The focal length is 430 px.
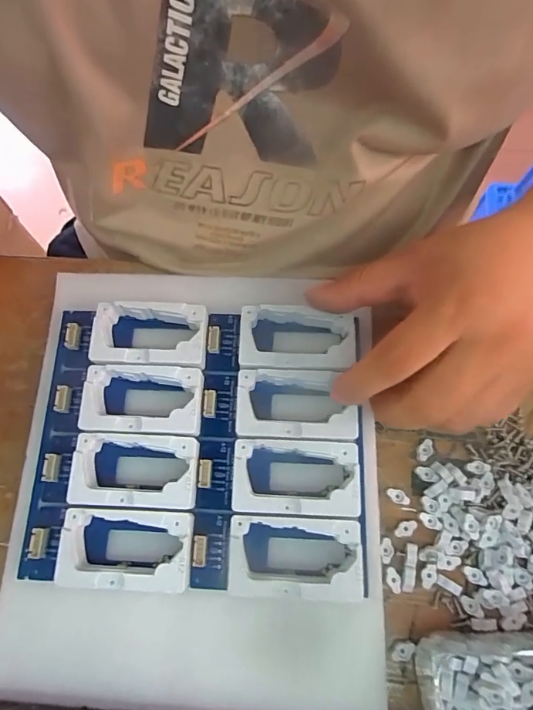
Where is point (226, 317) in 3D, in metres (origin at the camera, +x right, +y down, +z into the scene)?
(-0.027, -0.024, 0.283)

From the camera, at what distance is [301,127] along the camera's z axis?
0.788ft

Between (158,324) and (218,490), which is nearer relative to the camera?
(218,490)

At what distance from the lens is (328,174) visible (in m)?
0.250

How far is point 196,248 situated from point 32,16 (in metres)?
0.145

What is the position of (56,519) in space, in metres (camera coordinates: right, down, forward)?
(-0.121, 0.095, 0.238)

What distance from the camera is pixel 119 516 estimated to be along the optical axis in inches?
8.93

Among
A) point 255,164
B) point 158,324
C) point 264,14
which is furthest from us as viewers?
point 158,324

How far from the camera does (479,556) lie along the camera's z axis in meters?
0.245

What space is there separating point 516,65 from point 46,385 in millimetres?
294

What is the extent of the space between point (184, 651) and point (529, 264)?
27.0cm

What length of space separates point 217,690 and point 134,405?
0.166 m

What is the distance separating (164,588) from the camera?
0.214m

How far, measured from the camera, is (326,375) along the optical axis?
0.250 metres

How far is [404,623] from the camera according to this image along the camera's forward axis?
0.237 m

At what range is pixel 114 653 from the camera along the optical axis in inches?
8.98

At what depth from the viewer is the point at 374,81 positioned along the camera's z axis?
0.209m

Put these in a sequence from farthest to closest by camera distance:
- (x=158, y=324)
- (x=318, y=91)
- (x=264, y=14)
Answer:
(x=158, y=324) → (x=318, y=91) → (x=264, y=14)

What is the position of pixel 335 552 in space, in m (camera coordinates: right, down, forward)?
(0.038, 0.109, 0.237)

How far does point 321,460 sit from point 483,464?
9.6cm

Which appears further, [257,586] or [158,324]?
[158,324]

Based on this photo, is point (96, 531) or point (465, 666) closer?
point (465, 666)

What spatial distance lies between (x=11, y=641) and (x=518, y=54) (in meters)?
0.375
